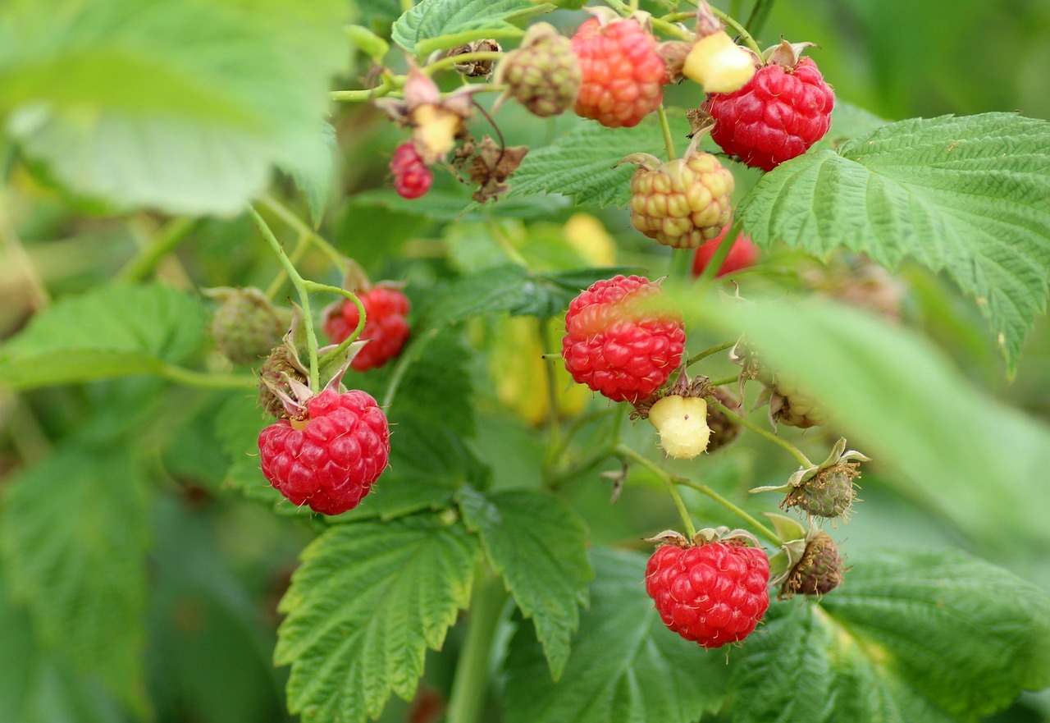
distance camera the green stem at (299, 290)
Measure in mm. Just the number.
228
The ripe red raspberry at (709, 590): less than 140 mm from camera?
no
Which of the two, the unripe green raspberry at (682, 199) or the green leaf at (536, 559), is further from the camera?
green leaf
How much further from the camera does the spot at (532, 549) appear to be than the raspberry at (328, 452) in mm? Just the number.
36
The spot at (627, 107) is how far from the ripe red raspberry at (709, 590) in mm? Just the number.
75
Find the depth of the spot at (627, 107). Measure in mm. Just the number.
209
